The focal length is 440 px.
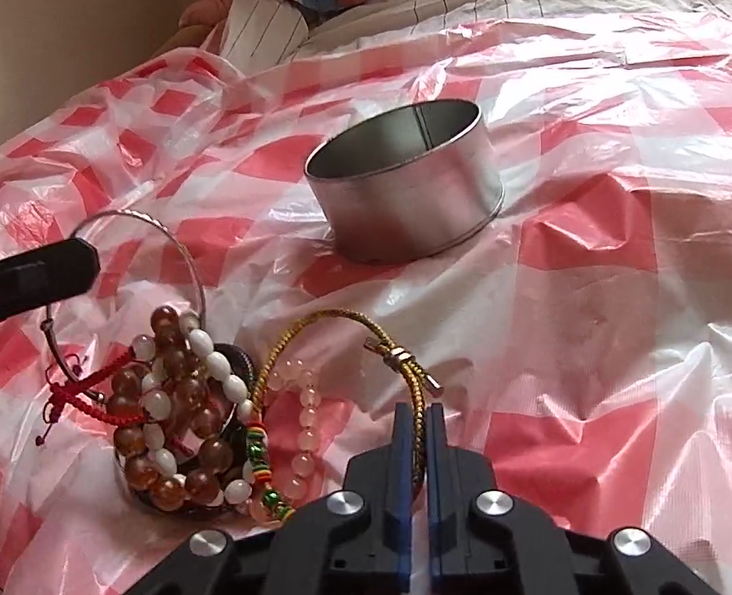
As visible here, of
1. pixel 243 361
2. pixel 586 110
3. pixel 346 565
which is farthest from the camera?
pixel 586 110

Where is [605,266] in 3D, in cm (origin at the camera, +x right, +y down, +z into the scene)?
(8.8, -1.2, 14.5)

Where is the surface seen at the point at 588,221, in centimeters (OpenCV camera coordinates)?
(8.9, -3.2, 15.9)

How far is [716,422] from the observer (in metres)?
0.094

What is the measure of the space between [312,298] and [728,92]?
305 millimetres

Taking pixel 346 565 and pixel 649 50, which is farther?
pixel 649 50

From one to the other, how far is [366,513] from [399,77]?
0.473m

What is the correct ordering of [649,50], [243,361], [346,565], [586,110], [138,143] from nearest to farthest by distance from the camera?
[346,565] < [243,361] < [586,110] < [649,50] < [138,143]

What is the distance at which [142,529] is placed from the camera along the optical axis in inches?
5.37

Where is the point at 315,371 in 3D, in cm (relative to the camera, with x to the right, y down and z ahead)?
(-2.0, 2.9, 17.3)

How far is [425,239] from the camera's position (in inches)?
8.05

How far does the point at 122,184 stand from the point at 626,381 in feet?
1.849

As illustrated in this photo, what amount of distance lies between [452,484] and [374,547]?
0.88 inches

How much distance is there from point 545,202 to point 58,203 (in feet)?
1.525

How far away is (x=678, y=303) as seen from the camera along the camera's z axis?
12.7 cm

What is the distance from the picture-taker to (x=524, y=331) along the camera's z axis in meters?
0.149

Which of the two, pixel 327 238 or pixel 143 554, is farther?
pixel 327 238

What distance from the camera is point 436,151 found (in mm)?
182

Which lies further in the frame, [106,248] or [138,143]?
[138,143]

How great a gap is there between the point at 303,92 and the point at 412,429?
52.1 centimetres

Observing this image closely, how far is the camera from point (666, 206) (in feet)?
0.464

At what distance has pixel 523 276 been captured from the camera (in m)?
0.159

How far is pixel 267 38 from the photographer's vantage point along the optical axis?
714 mm
